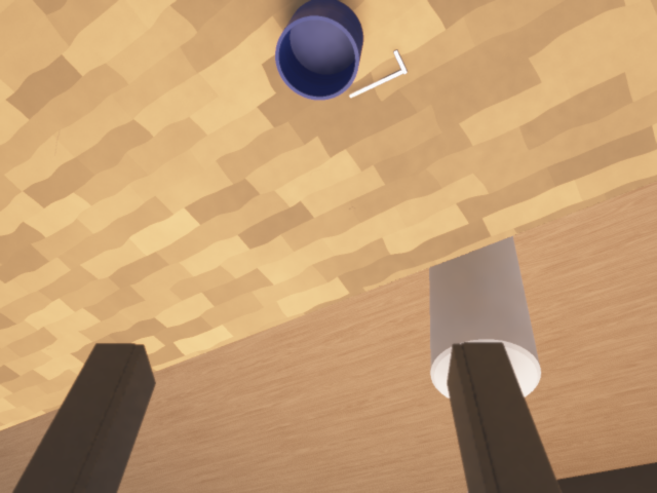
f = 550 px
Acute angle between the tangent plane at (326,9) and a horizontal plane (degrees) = 89
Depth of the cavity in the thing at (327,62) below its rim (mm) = 32
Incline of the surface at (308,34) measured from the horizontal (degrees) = 0
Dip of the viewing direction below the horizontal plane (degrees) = 50
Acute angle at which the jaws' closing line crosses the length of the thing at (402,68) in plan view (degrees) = 28
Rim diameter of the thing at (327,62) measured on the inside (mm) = 42
